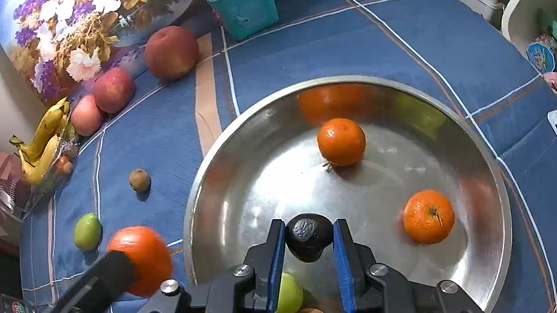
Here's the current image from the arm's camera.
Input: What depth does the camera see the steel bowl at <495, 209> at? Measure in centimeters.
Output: 12.3 centimeters
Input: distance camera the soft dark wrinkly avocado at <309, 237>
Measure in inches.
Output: 4.6 inches
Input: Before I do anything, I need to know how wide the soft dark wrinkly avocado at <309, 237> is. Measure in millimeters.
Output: 24 millimeters
